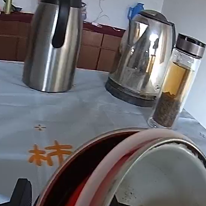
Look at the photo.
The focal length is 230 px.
how far away is the electric kettle seen at (146, 58) from the camera in this shot
Report lengths in inches. Tell me briefly.
Answer: About 23.5 inches.
Please estimate how far the electric kettle seen at (146, 58) lies from the steel carafe seen at (53, 39). Report lengths in inches. Tell me briefly.
Answer: Close to 10.0 inches.
Which is closer: the spot at (150, 165), the spot at (32, 86)? Answer in a sentence.
Answer: That's the spot at (150, 165).
Assess if the spot at (79, 97) is at a larger distance from the camera than the steel carafe seen at (53, 39).
Answer: Yes
